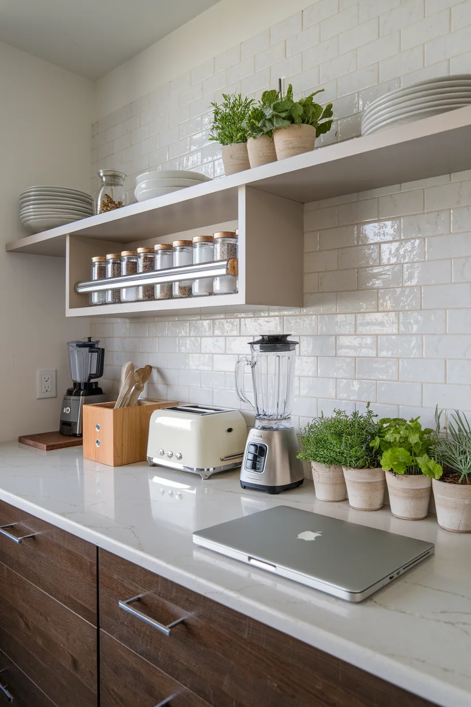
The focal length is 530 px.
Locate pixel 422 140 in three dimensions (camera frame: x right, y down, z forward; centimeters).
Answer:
(42, -48, 120)

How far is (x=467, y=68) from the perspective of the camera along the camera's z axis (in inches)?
54.4

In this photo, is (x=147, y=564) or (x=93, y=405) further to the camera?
(x=93, y=405)

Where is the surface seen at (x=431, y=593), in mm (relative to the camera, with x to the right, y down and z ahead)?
(351, 430, 955)

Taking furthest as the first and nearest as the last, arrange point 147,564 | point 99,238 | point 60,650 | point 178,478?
point 99,238, point 178,478, point 60,650, point 147,564

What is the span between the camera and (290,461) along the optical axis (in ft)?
5.20

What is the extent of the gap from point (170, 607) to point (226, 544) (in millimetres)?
167

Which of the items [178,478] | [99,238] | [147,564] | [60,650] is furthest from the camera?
[99,238]

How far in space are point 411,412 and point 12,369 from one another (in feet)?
5.89

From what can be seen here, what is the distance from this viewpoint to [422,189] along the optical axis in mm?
1477

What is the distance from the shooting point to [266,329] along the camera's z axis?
189cm

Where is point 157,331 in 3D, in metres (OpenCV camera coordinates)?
(-0.35, -0.10, 2.35)

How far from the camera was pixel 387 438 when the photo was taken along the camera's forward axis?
4.42 ft

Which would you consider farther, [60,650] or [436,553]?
[60,650]

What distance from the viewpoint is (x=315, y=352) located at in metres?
1.74

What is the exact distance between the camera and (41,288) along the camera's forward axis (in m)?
2.56

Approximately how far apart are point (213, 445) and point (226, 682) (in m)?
0.82

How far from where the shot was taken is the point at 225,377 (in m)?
2.05

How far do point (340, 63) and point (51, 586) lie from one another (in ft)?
5.80

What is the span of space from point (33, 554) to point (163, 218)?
1.20m

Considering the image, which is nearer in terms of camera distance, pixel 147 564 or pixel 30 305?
pixel 147 564

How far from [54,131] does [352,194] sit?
1.67 meters

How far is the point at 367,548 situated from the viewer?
1.11 metres
